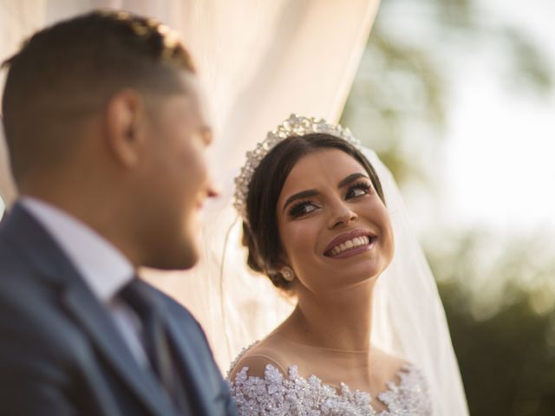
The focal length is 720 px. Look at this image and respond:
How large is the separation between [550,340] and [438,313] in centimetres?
377

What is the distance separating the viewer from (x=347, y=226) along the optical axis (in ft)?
7.43

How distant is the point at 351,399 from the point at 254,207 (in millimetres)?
732

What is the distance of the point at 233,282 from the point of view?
2654 millimetres

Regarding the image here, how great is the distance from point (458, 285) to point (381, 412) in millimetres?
4137

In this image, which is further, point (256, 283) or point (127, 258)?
point (256, 283)

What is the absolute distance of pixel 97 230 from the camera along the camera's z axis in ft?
3.75

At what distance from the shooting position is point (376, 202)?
2.36 meters

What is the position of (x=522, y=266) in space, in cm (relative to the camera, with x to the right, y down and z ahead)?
(218, 52, 639)

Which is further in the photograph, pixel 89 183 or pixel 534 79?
pixel 534 79

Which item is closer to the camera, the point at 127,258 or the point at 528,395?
the point at 127,258

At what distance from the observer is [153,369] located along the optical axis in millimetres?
1171

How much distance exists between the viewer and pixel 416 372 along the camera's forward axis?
8.75 ft

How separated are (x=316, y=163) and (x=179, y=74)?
1.19 m

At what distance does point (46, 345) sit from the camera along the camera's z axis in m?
0.99

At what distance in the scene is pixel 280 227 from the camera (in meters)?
2.45

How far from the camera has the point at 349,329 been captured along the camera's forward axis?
8.13 feet

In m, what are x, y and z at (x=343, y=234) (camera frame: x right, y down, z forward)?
(0.21, 0.08, 2.25)

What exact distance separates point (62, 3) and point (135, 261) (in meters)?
1.17

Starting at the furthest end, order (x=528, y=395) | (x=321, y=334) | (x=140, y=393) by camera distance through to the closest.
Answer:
(x=528, y=395) > (x=321, y=334) > (x=140, y=393)

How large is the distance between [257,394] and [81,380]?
1276mm

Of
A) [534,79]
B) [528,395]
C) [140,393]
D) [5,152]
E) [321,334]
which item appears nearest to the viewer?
[140,393]

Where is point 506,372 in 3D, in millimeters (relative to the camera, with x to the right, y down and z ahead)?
(1946, 1394, 6098)
